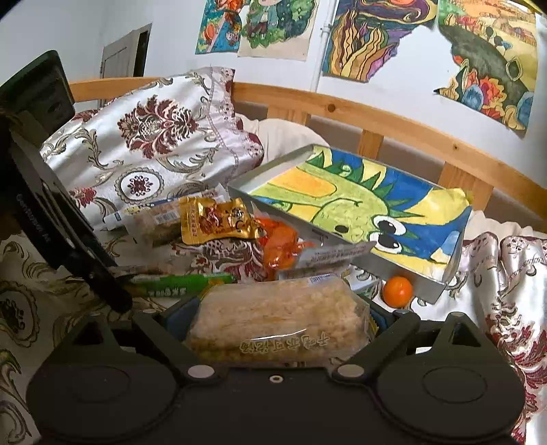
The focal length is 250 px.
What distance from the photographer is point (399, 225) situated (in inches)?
14.43

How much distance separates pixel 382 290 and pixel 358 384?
0.786 feet

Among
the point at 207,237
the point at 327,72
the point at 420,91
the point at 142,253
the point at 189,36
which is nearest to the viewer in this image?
the point at 142,253

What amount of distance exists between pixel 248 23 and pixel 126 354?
0.899m

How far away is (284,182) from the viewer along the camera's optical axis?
473mm

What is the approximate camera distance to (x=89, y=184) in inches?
12.38

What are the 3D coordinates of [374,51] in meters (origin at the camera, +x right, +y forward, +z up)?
(0.233, 0.459, 0.440)

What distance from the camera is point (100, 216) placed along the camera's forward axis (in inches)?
11.61

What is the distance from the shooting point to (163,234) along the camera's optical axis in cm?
28.2

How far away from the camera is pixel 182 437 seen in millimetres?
34

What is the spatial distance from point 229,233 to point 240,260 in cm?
4.3

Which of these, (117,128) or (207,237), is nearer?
(207,237)

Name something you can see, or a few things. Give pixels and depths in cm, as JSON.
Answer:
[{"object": "wooden bed rail", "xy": [393, 119], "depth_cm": 44.7}, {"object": "orange fruit", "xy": [398, 291], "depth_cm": 24.3}, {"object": "pillow", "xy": [154, 137], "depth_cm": 45.6}]

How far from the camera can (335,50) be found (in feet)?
1.676

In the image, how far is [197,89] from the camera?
52.1cm

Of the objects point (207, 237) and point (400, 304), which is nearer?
point (400, 304)

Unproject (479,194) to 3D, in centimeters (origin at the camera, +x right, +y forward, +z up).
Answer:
(40.1, 38.5, 8.3)

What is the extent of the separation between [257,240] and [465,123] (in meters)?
0.508
